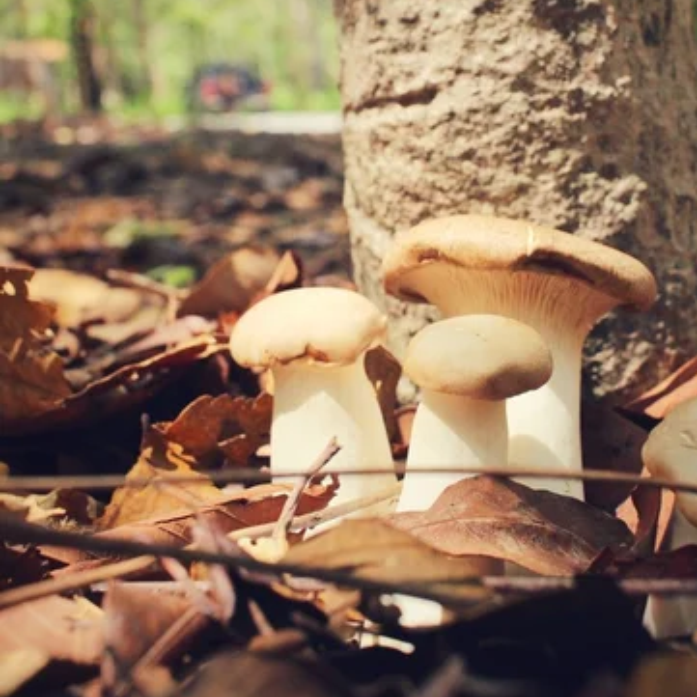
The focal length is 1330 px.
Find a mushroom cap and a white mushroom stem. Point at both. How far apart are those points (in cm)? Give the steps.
Mushroom cap: pixel (514, 255), depth ≈ 33.6 cm
White mushroom stem: pixel (564, 340), depth ≈ 36.7 cm
Offset across the image ≈ 3.0 cm
Depth offset = 36.7 - 33.6 = 3.1 cm
Total distance = √(offset across the image² + depth offset²) = √(3.0² + 3.1²) = 4.3 cm
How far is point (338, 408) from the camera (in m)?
0.357
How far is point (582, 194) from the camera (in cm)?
39.0
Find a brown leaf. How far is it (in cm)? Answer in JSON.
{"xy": [516, 526], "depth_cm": 31.1}
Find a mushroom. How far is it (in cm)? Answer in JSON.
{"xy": [526, 296], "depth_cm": 35.8}
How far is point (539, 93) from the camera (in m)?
0.386
